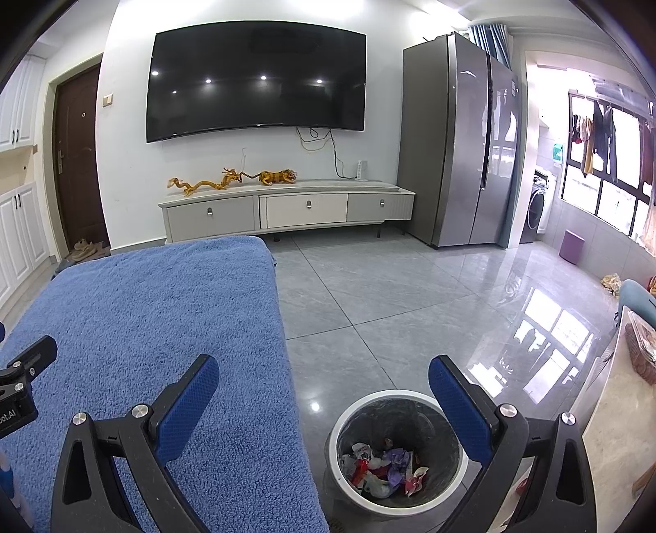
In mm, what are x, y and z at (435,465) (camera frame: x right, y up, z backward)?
(227, -364, -379)

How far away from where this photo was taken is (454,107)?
1.208 metres

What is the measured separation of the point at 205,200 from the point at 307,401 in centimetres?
126.1

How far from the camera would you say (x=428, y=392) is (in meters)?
0.730

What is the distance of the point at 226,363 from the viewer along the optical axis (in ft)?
0.778

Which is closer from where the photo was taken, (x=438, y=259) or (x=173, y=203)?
(x=173, y=203)

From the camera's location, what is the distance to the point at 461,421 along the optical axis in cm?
7.3

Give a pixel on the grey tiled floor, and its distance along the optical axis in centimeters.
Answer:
[390, 295], 122.2 centimeters

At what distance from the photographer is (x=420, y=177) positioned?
1.728 metres

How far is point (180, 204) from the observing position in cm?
128.7

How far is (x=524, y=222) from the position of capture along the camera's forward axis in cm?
194.0

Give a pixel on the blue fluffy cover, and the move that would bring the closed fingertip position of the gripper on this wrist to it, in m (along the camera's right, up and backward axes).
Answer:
[144,312], offset (-0.258, -0.001, -0.164)

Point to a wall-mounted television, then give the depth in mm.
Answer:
[256,78], 1207 mm

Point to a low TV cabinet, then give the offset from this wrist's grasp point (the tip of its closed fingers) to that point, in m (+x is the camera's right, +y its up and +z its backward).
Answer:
[287,209], offset (-0.235, 0.530, -1.444)

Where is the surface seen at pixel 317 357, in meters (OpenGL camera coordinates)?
(-0.021, -0.251, -0.862)

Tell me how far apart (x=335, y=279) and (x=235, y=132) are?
48.09 inches

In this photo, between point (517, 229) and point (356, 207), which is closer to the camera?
point (356, 207)

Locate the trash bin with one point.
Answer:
(361,410)

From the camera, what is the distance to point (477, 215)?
172.1 centimetres

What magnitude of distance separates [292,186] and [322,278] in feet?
2.192

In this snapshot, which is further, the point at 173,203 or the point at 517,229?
the point at 517,229

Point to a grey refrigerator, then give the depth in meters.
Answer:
(459, 140), 1.329 meters

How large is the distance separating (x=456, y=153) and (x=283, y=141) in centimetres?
121.5
